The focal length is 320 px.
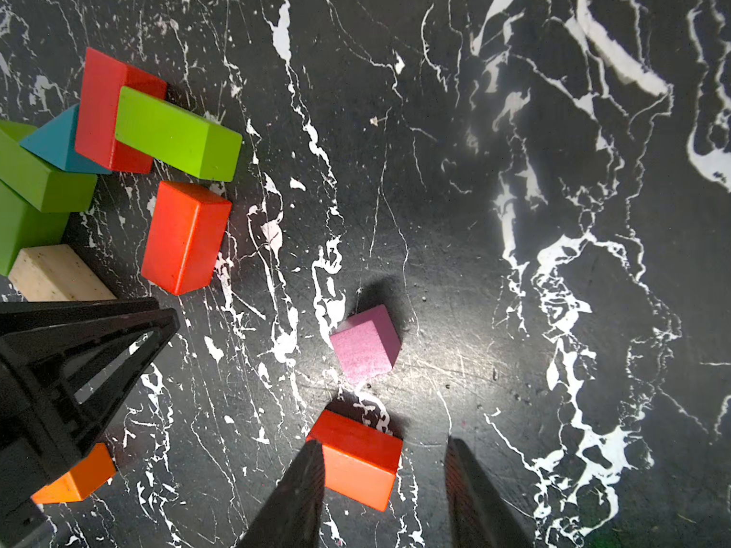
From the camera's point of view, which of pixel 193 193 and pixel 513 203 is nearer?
pixel 513 203

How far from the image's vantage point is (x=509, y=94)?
163 millimetres

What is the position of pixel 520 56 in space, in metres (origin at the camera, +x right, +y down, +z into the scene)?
(0.080, -0.104, 0.159)

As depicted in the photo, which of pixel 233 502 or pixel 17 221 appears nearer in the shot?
pixel 17 221

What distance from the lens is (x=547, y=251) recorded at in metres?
0.17

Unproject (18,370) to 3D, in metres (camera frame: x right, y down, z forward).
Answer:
(-0.135, 0.035, 0.135)

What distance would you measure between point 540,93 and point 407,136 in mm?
71

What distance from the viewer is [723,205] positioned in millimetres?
145

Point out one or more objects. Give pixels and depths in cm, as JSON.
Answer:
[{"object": "red block", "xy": [362, 468], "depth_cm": 19.5}, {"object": "purple cube", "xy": [364, 344], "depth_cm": 18.0}]

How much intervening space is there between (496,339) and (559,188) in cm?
8.7

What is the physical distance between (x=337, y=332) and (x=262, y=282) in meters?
0.07

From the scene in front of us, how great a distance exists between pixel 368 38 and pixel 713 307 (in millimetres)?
227

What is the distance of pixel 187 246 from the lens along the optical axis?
0.20m

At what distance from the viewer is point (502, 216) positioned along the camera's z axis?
175 mm

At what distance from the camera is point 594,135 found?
0.510ft

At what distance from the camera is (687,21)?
13.7 cm

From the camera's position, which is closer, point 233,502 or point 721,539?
point 721,539

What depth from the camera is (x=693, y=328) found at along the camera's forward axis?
158 millimetres
